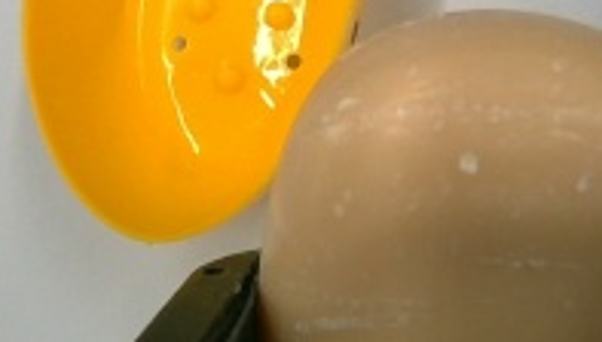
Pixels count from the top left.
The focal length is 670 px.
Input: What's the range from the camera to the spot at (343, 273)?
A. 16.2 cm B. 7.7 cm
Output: B. 7.7 cm
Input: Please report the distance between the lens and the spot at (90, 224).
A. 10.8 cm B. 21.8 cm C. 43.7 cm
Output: B. 21.8 cm
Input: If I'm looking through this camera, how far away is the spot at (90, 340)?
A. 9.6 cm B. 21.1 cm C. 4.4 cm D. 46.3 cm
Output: B. 21.1 cm
